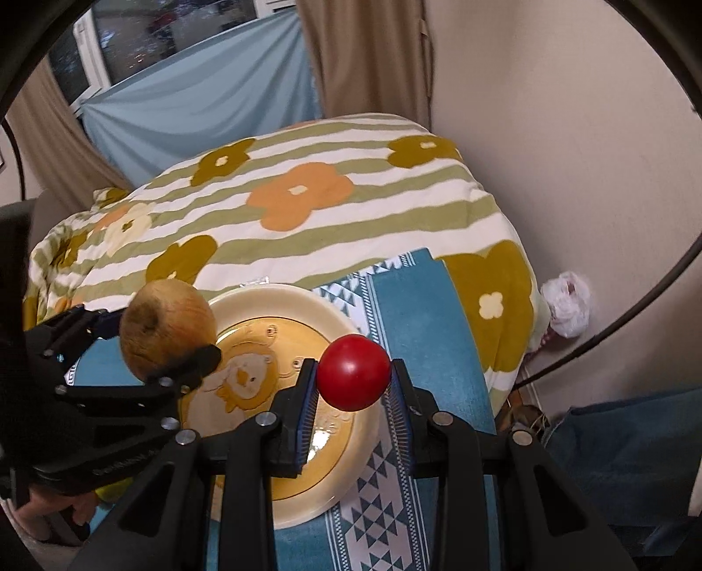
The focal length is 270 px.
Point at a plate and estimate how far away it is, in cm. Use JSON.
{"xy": [271, 326], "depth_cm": 23.8}
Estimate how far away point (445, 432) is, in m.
0.067
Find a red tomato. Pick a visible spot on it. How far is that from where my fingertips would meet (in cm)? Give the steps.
Where the fingertips would meet: pixel (354, 374), depth: about 12.9 cm
Red tomato: pixel (354, 365), depth: about 10.2 cm
Ahead = object depth - fingertip depth = 10.2 - 12.9 = -2.7 cm
Right of the fingertips: about 0.0 cm
Down from the fingertips: about -1.1 cm
Distance = sqrt(ahead^2 + right^2 + down^2) = sqrt((-2.7)^2 + 0.0^2 + (-1.1)^2) = 2.9 cm
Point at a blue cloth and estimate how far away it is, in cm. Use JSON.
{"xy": [245, 82], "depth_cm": 90.7}
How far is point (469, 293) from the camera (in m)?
0.437
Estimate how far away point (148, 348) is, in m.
0.119
